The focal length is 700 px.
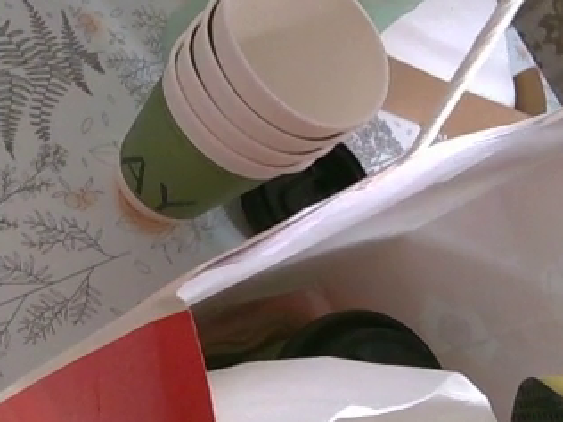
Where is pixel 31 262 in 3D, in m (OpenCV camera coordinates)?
(-0.132, 0.027, 0.357)

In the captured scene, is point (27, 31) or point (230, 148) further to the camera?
point (27, 31)

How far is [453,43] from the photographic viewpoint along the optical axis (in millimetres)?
579

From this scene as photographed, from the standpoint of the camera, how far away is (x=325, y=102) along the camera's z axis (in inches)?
12.41

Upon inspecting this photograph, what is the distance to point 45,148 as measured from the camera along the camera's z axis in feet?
1.258

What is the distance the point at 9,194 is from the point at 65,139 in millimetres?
49

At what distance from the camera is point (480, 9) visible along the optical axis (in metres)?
0.622

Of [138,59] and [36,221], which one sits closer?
[36,221]

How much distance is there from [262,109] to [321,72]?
5.1cm

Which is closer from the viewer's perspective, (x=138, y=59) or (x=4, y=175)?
(x=4, y=175)

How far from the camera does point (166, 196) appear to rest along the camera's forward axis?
14.68 inches

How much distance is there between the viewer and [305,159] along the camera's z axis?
12.61 inches

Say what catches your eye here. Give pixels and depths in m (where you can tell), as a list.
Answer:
- paper bag [562, 246]
- coffee [348, 340]: 0.291 m

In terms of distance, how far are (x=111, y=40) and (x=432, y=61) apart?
0.844 feet

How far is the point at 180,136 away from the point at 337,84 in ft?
0.253

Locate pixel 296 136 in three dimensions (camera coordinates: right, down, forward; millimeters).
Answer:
(6, -32, 298)

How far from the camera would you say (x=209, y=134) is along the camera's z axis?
31.1cm

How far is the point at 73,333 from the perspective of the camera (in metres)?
0.357
